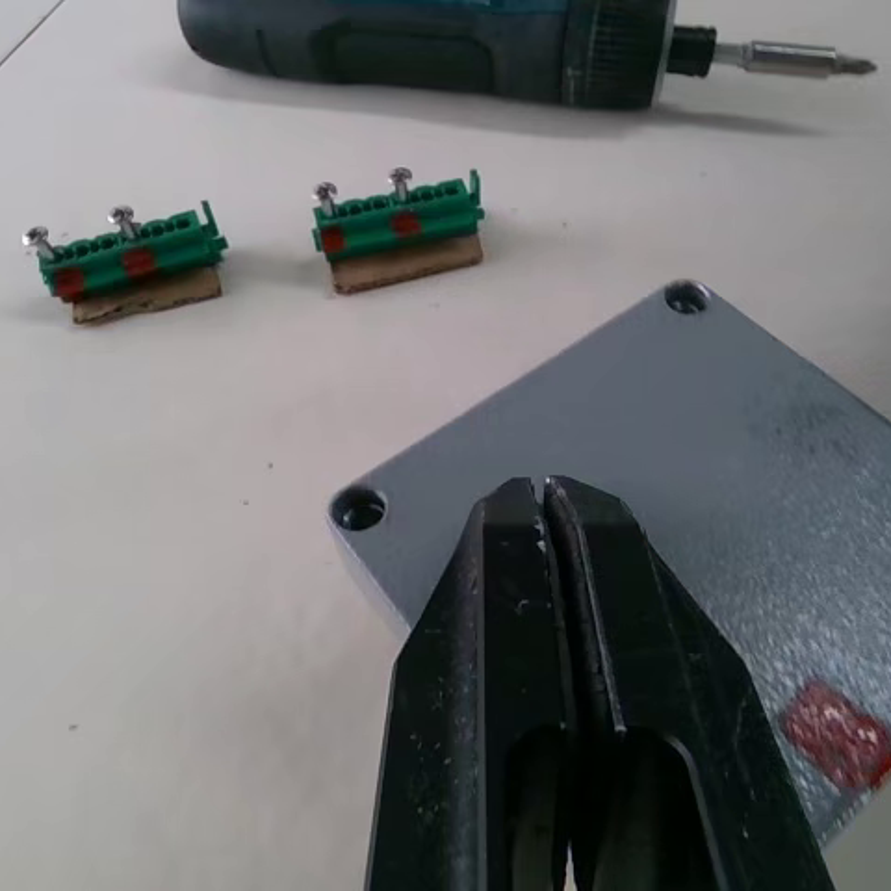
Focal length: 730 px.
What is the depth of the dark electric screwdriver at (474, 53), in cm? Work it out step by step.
Physical size ≈ 22.1 cm
Opposite edges: (197, 53), (838, 53)
Apparent size = 838 − 197 = 641 px
Depth = focal length × physical size ÷ apparent size = 730 × 22.1 ÷ 641 = 25.2 cm
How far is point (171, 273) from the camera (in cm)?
20.8
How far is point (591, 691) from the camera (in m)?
0.063
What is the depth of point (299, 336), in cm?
20.1
